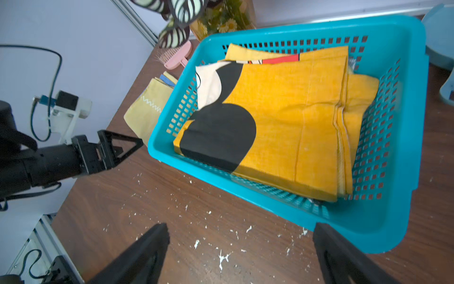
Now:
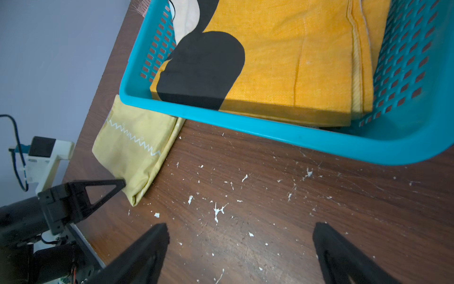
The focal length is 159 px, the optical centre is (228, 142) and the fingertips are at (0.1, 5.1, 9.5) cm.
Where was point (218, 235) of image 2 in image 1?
[221, 282]
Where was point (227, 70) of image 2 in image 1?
[242, 140]
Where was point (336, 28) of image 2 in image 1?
[326, 127]
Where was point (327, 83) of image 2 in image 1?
[319, 169]
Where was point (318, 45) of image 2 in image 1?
[313, 136]
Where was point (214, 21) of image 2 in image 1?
[232, 96]
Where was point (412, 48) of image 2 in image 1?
[377, 159]
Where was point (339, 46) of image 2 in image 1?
[328, 141]
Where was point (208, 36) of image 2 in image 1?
[226, 106]
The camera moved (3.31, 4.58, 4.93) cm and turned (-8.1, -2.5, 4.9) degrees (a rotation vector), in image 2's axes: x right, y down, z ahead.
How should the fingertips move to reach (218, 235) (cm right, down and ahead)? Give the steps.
In image 1: (221, 282)
Lens distortion: small
Without the rotation = (221, 282) rotated by (8.1, 2.5, -4.9) degrees = (238, 246)
Disparity in x = 238 - 218 = 20 px
Pixels from centre = 238 - 228 = 10 px
Depth = (focal length * move right - pixels from centre * move ahead) / disparity = (159 * 3.31 - 10 * 4.93) / 20 = (526.29 - 49.3) / 20 = 476.99 / 20 = 23.8 cm
Right of the camera ~ -1.6 cm
Down from the camera ~ 12.9 cm
Offset = (right, down, depth) - fingertips = (-1.6, 12.9, 23.8) - (0.1, 5.1, 9.5) = (-1.7, 7.8, 14.3) cm
Between the fingers? no
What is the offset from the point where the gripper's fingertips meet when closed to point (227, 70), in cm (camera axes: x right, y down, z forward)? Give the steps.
In image 1: (242, 140)
Lens distortion: small, but non-square pixels can throw off triangulation
Depth ~ 20.8 cm
Right of the camera ~ -0.1 cm
Down from the camera ~ -8.8 cm
Offset = (right, down, depth) - fingertips = (-0.1, -8.8, 20.8) - (0.1, 5.1, 9.5) = (-0.2, -13.9, 11.3) cm
Between the fingers? no
